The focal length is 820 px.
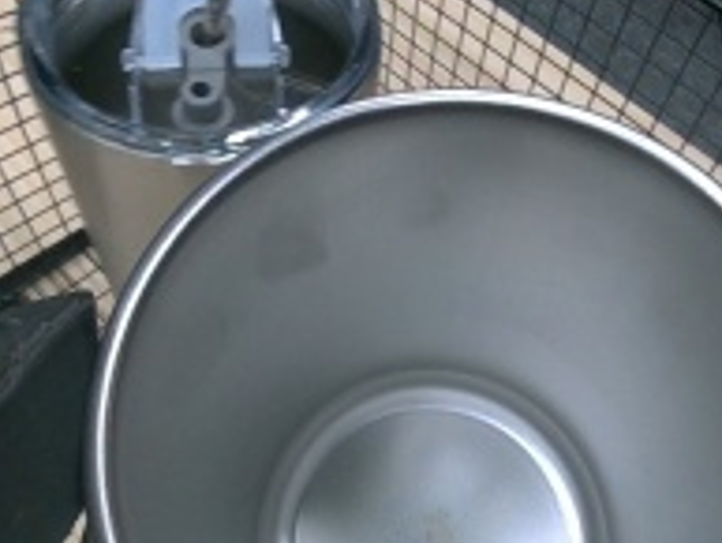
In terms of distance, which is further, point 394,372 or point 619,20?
point 619,20

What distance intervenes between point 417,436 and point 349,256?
2.9 cm

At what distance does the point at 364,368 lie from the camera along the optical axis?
115mm

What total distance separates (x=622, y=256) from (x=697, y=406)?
20 millimetres

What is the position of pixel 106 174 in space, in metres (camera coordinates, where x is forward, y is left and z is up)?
(0.190, 0.058, 0.022)

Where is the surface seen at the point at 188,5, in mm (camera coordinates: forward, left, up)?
(210, 44, 68)

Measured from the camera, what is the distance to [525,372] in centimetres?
11.4

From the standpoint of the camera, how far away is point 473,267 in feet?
0.356

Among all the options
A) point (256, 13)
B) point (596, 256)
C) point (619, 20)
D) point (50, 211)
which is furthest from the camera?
point (619, 20)

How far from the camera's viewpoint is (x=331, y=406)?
4.54 inches

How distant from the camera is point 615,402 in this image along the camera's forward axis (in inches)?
4.17

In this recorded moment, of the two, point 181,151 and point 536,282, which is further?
point 181,151

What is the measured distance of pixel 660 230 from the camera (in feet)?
0.318

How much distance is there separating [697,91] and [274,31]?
1337mm

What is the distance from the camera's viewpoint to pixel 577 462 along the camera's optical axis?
0.111 meters

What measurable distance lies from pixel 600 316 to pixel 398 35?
14.73 inches

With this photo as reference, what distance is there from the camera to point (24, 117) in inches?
16.03

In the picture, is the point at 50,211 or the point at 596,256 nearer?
the point at 596,256

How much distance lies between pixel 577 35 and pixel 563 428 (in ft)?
4.692

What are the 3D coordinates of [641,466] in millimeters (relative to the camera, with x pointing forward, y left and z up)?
(103, -36, -25)

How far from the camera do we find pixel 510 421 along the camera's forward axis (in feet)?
0.380

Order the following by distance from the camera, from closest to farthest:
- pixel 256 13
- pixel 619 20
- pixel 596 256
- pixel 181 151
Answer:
pixel 596 256
pixel 181 151
pixel 256 13
pixel 619 20

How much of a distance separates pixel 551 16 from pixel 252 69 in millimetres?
1306
